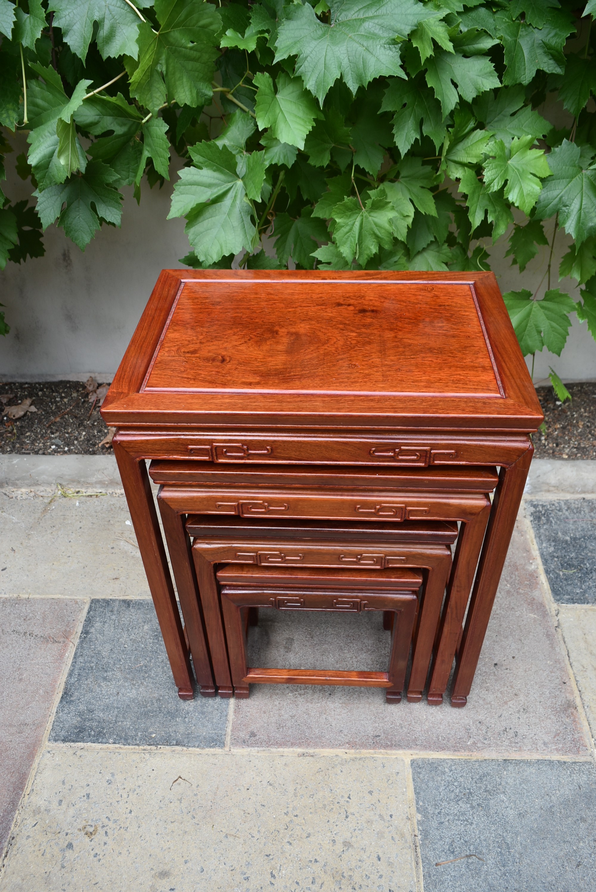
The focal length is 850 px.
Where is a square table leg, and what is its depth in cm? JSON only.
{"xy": [156, 567], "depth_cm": 116.6}
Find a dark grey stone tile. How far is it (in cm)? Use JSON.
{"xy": [130, 686], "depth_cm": 136.8}
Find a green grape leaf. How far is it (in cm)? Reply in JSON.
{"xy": [213, 204], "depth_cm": 132.4}
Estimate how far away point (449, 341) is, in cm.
110.6
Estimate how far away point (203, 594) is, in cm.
119.1
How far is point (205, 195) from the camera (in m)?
1.313
